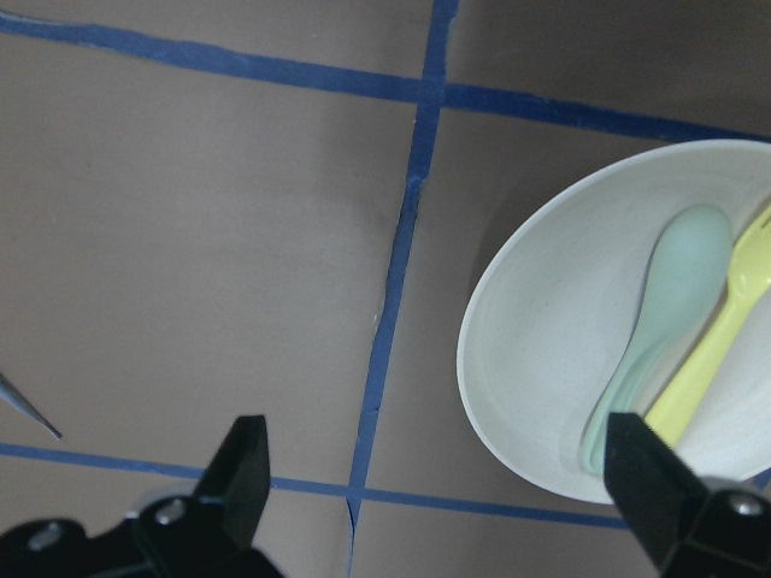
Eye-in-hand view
Which way, right or left, would I slide the gripper in a photo edit to move it away from the spoon at (692,253)?
left
After mirroring the image top-to-bottom, which would appear higher, the spoon at (692,253) or the blue tape grid at (431,93)?
the spoon
Passing an item from the spot of the spoon at (692,253) to the spot of the blue tape grid at (431,93), which image direction does it move: right or left?
left
Moving sideways at a steady speed, the plate at (549,318) would exit the picture quickest by heading which way, right or left?
right
If x-coordinates increased from the right edge toward the left edge, would the blue tape grid at (431,93) have a higher x-coordinate than the fork at (672,410)?
yes
After a pan to centre the plate at (549,318) that goes twice as far as needed, on which side of centre does the plate at (549,318) end up, right or left?
left
